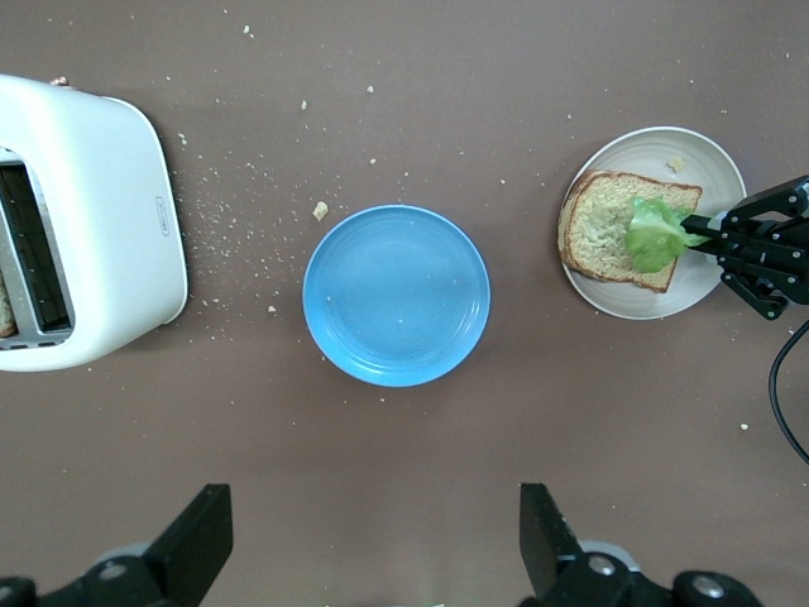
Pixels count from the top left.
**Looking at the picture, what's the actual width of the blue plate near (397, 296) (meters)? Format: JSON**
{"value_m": 0.197}

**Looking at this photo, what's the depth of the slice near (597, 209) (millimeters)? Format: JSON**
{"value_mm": 479}

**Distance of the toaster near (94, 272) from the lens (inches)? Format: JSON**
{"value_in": 14.7}

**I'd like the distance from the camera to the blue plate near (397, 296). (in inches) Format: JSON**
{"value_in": 21.1}

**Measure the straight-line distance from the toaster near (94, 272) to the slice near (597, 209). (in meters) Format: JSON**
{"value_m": 0.445}

